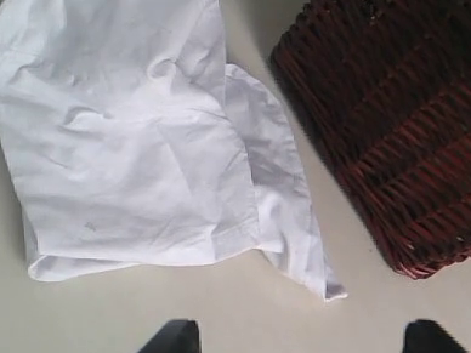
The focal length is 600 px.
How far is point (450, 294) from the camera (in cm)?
61.0
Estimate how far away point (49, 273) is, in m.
0.447
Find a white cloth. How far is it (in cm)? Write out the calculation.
Location: (151, 153)
Endpoints: (9, 165), (270, 95)
Span in pixels = √((270 − 9)² + (165 − 95)²) = 270 px
Physical span ≈ 25.2 cm
Depth = focal length × physical span ÷ span in pixels = 600 × 25.2 ÷ 270 = 56.0 cm
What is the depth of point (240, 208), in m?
0.540
